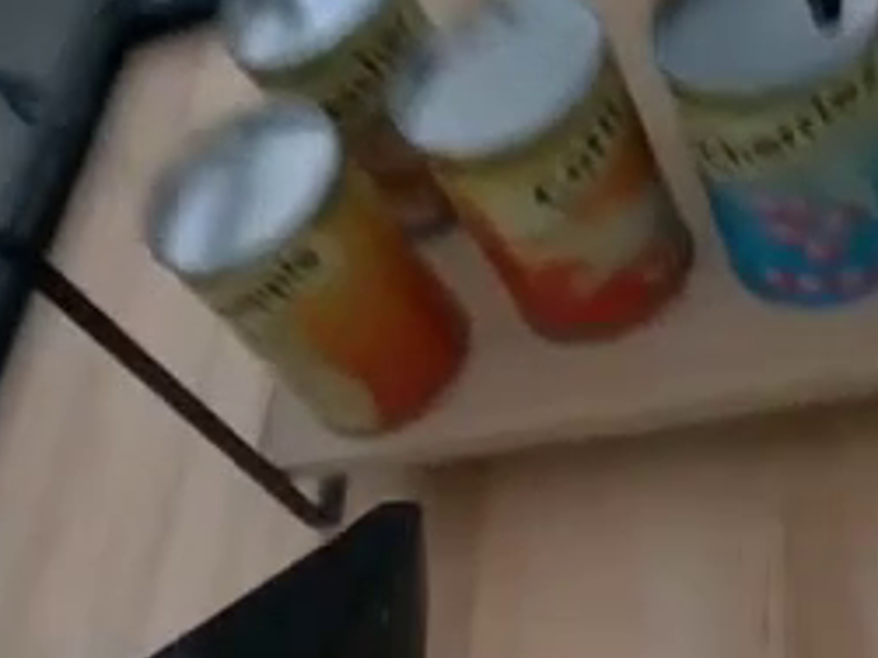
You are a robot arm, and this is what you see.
Operator: In a horizontally flipped copy of this photo, which side of the corn can at 512,99 would the multicoloured can at 278,239 be on: right or left?
Robot: Right.
Operator: To set a cup at the far left of the pair in the image, next to which object should it go, the multicoloured can at 278,239 or the corn can at 512,99?
Robot: The multicoloured can.
